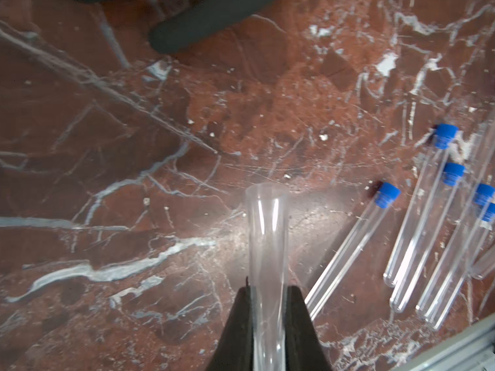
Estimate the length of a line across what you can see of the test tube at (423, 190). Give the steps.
Real size ~ 16.6 cm
Edge pixels: (389, 286), (448, 124)
Size in the image = sqrt((448 - 389)**2 + (286 - 124)**2) = 172 px
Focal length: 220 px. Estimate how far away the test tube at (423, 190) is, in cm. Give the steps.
Distance = focal length * real size / size in the image = 220 * 16.6 / 172 = 21.2 cm
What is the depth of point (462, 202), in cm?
24.8
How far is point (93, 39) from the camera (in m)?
0.121
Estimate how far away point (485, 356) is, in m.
0.341
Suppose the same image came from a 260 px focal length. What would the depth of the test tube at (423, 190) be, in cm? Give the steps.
Distance = focal length * real size / size in the image = 260 * 16.6 / 172 = 25.1 cm
